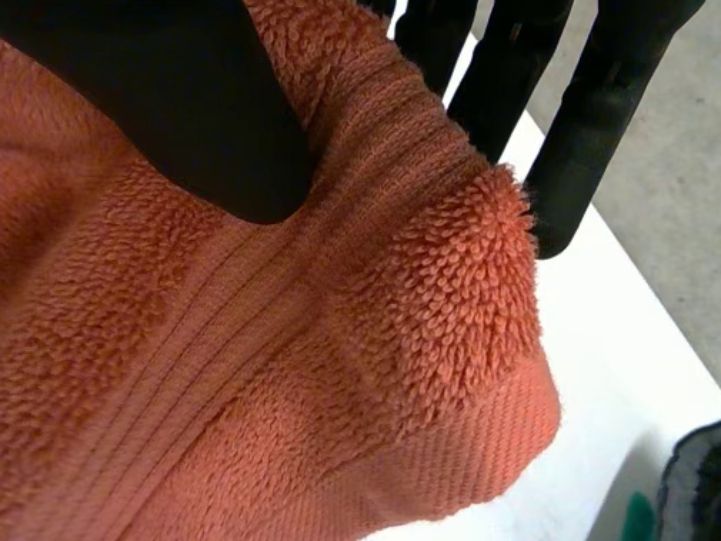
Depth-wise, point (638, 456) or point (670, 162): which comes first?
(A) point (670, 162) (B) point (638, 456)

B

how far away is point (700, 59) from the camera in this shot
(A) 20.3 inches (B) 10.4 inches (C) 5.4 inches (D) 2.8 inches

A

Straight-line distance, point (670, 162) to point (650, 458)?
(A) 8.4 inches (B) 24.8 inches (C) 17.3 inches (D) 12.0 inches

D

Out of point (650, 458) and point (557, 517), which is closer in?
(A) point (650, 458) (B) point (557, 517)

B

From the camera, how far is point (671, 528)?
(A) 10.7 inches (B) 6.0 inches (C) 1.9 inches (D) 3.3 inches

A

